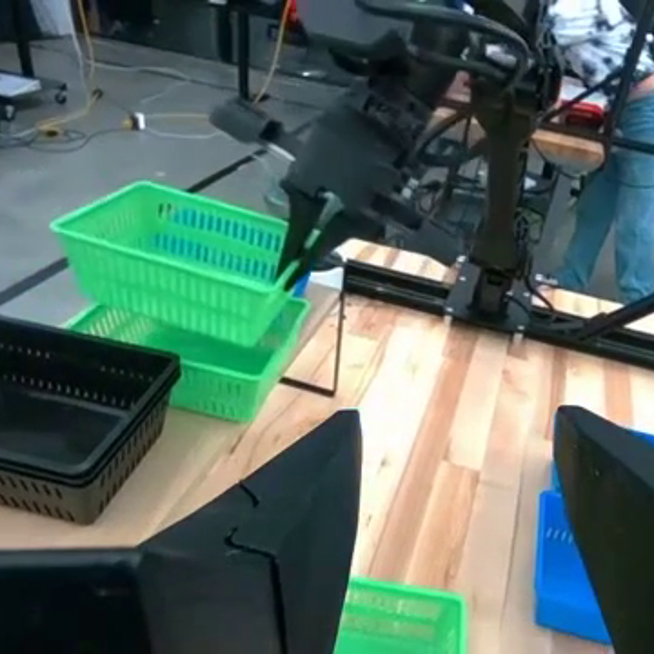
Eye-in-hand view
If the gripper moves 60 cm in the direction it points, is it still short of the bright green basket seen at [400, 618], or not?
Answer: No
If the gripper moves 52 cm in the direction it points, is it still short of the blue basket seen at [569, 614], or not?
Answer: No
If the gripper moves 40 cm in the direction it points, is it still short of the black basket seen at [8, 416], or not?
Answer: No
Lining up with the bright green basket seen at [400, 618] — what's the left/right and up/down move for the gripper?
Answer: 1.4 cm to the left, 31.0 cm down
The black basket seen at [8, 416], left or right of the fingertips, and how much?
Answer: 28.3 cm to the left
